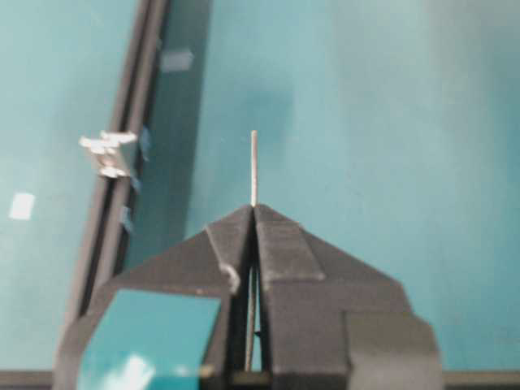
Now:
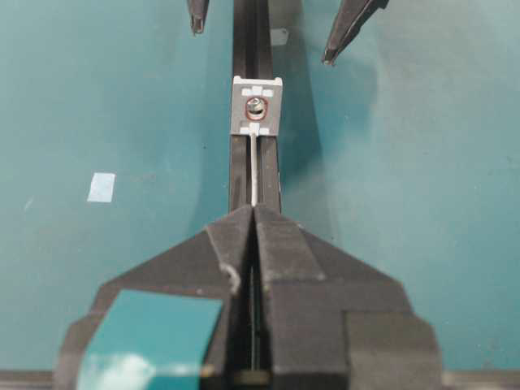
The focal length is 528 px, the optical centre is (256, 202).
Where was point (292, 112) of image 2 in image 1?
[179, 136]
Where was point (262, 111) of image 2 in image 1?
[112, 162]
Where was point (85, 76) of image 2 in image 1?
[22, 107]
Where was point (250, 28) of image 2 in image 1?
[137, 72]
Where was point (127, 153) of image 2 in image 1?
[44, 176]
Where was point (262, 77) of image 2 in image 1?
[133, 122]
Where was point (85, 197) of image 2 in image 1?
[7, 213]
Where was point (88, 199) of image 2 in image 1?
[10, 215]
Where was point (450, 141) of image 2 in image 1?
[303, 160]
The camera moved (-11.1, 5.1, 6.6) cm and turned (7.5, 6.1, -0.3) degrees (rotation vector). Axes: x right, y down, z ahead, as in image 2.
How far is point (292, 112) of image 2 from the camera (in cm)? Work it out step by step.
In image 1: (179, 136)
Lens distortion: small
With the camera's turn undone = (179, 136) rotated by (-7.5, -6.1, 0.3) degrees = (121, 204)
Disparity in x = 121 - 292 = -171 px
Pixels from centre = 121 - 256 = -135 px
Depth = (focal length * move right - pixels from centre * move ahead) / disparity = (528 * (-11.1) - (-135) * 6.6) / (-171) = (-5860.8 - (-891)) / (-171) = -4969.8 / (-171) = 29.1 cm
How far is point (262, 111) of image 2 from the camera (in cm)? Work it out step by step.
In image 1: (112, 162)
Lens distortion: small
With the camera's turn undone = (112, 162) rotated by (-7.5, -6.1, 0.3) degrees = (50, 230)
Disparity in x = 50 - 262 = -212 px
Pixels from centre = 50 - 256 = -206 px
Depth = (focal length * move right - pixels from centre * move ahead) / disparity = (528 * (-11.1) - (-206) * 6.6) / (-212) = (-5860.8 - (-1359.6)) / (-212) = -4501.2 / (-212) = 21.2 cm
